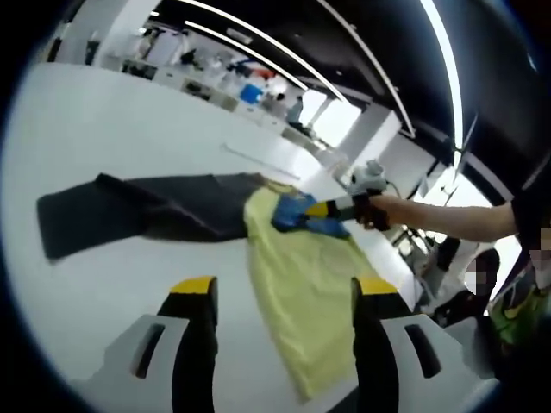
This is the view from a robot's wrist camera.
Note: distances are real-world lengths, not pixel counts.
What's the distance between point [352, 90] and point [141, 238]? Approximately 551.3 cm.
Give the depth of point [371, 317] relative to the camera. Approximately 6.2 cm.
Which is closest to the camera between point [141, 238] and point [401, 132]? Point [141, 238].
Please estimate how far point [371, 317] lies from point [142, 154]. Approximately 35.6 cm.
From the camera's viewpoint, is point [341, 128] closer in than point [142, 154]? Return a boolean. False
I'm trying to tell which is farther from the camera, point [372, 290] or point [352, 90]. Point [352, 90].
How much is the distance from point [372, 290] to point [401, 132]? Approximately 548.5 cm.
